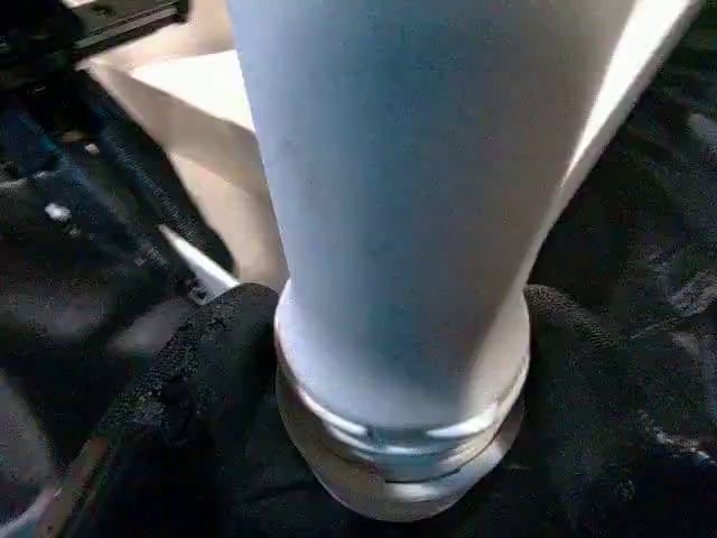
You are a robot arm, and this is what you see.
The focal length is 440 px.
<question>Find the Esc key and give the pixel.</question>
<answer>I don't see any Esc key in this image.</answer>
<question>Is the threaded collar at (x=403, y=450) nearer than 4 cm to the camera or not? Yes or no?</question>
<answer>no</answer>
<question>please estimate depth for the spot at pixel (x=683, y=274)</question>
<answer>Somewhere near 18.4 cm.</answer>
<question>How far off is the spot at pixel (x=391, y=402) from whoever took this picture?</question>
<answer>It's 7.9 cm away.</answer>
